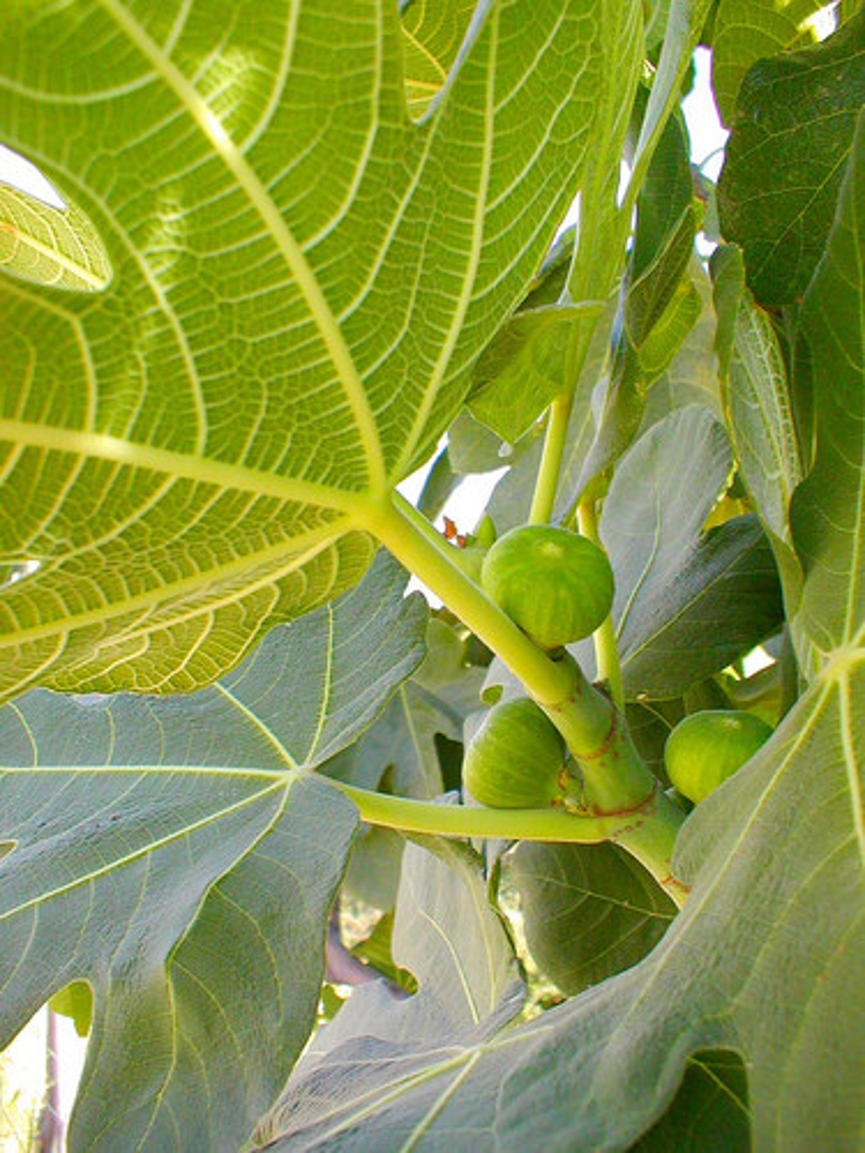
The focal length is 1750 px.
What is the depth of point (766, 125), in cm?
44.2
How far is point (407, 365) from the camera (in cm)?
37.2
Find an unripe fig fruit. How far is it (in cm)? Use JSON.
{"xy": [550, 582], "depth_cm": 40.4}
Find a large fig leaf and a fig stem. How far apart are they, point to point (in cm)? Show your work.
Large fig leaf: pixel (683, 561), depth ≈ 50.3 cm
Fig stem: pixel (557, 699), depth ≈ 41.7 cm
Gap in the image plane ≈ 5.4 cm
Depth gap = 50.3 − 41.7 = 8.6 cm
Distance = √(gap in the image plane² + depth gap²) = √(5.4² + 8.6²) = 10.2 cm
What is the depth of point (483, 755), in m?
0.436
